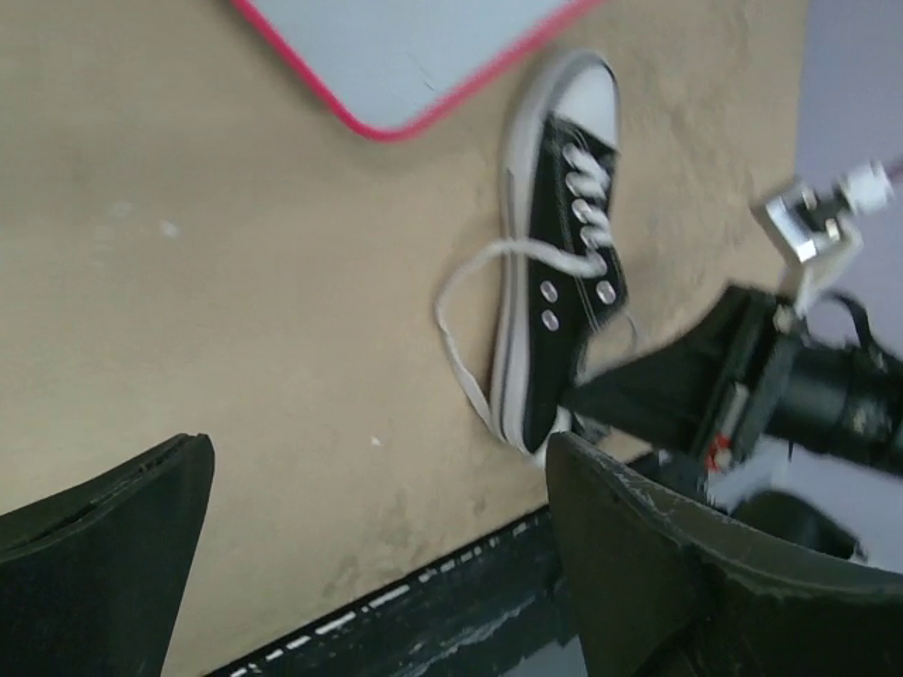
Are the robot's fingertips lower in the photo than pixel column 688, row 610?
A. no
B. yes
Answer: A.
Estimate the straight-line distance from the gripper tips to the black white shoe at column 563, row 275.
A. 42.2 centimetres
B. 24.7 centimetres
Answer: B.
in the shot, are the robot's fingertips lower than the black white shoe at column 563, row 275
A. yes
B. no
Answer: A.
